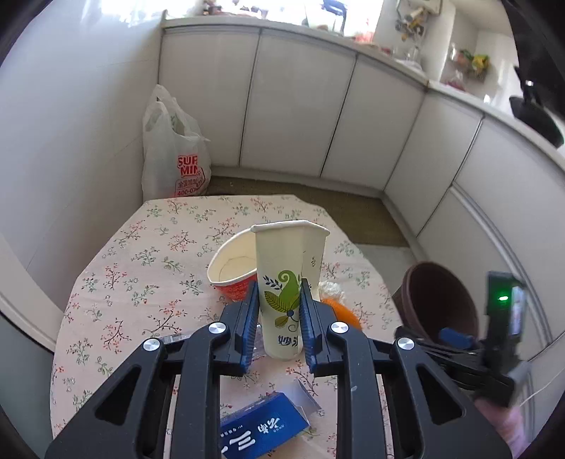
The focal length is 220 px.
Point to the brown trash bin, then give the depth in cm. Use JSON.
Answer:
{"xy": [438, 300], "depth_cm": 46.9}

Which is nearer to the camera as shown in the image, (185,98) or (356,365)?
(356,365)

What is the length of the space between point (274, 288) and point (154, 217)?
428 mm

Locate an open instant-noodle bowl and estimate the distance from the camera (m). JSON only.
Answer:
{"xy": [231, 272], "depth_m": 0.287}

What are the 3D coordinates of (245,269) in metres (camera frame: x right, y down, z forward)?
(-0.046, 0.051, 0.300)

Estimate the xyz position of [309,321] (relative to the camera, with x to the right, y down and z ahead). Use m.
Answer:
(0.013, 0.037, 0.086)

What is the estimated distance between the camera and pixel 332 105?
0.816 m

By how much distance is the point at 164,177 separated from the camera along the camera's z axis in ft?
2.408

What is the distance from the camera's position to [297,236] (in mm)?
104

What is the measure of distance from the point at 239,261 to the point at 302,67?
2.713 ft

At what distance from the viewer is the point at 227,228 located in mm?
447

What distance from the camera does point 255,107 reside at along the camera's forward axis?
0.807 metres

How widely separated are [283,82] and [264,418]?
996 mm

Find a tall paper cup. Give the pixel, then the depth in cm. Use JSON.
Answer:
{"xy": [283, 282], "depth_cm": 10.6}

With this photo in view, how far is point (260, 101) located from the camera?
31.11 inches

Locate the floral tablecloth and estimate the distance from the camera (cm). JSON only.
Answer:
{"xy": [141, 264], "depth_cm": 33.8}

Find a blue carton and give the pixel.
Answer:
(261,430)

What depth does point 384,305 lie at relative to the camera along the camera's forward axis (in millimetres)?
374

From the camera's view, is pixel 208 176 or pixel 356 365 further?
pixel 208 176

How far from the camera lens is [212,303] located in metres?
0.320

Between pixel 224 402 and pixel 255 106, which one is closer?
pixel 224 402

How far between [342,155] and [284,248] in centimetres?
102.4
